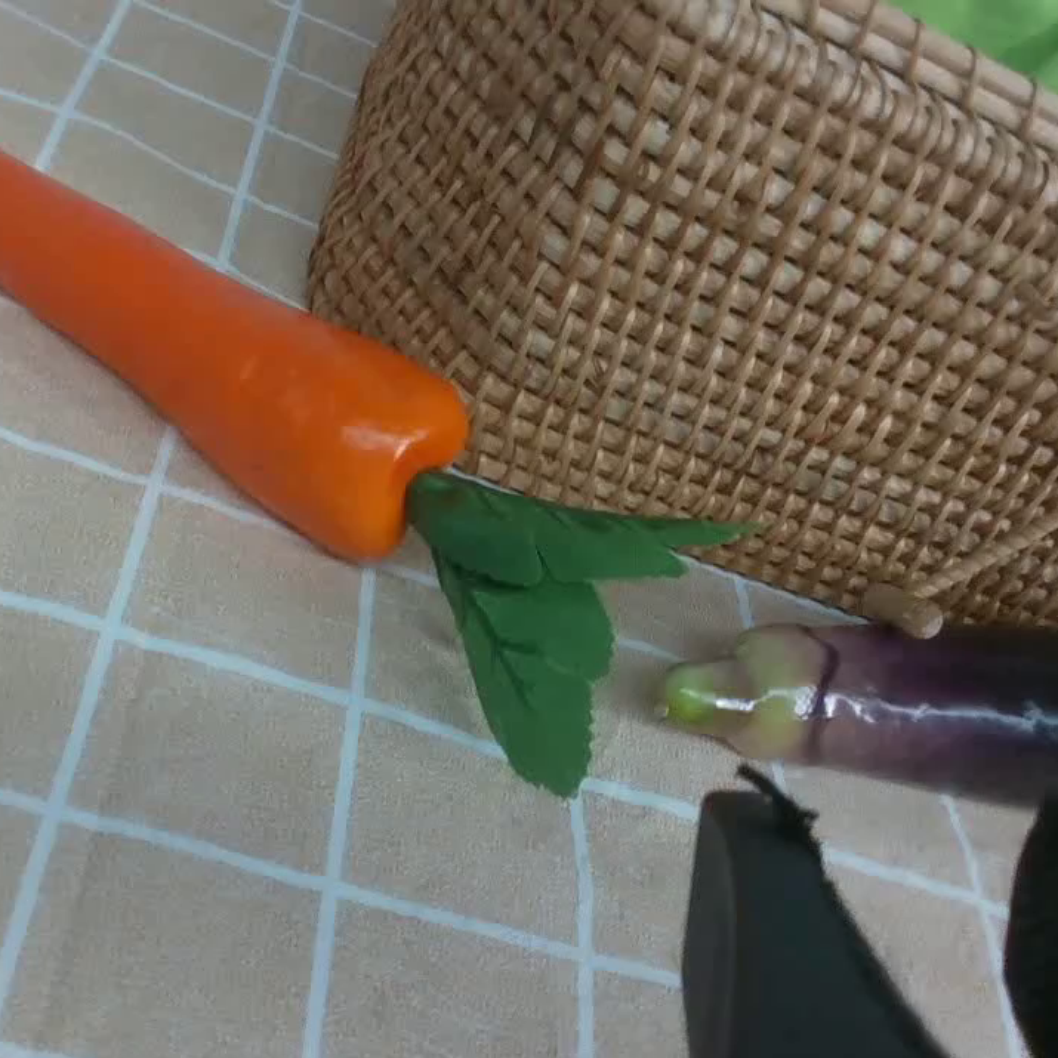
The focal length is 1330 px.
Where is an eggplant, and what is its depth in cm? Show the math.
Pixel: (1033, 711)
Endpoints: (978, 800), (994, 627)
Size in the image = sqrt((994 - 978)**2 + (800 - 627)**2) = 174 px
Actual size ~ 3.9 cm
Depth = focal length * actual size / size in the image = 1330 * 3.9 / 174 = 29.8 cm
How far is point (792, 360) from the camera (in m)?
0.283
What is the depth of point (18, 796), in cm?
22.5
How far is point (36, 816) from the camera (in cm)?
22.4
